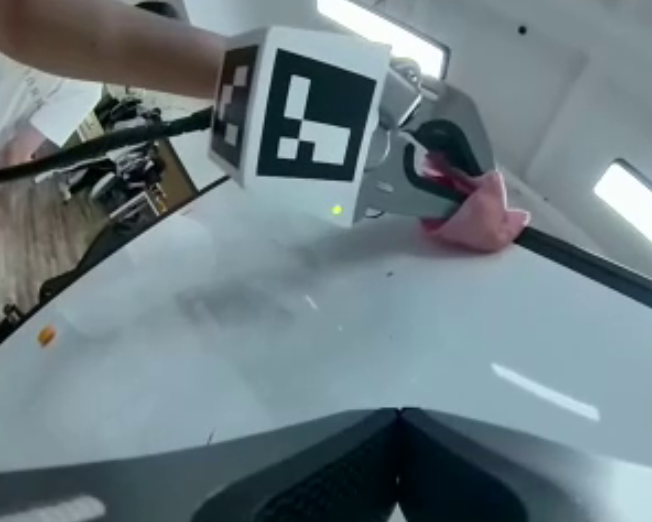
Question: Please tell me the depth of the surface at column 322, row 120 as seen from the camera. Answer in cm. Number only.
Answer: 14.6

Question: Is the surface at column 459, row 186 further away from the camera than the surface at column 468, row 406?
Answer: Yep.

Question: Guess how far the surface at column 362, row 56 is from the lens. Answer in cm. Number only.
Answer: 13.8

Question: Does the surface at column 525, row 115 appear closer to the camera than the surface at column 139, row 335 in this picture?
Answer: Nope.

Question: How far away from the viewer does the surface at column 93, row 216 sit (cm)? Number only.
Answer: 413.7

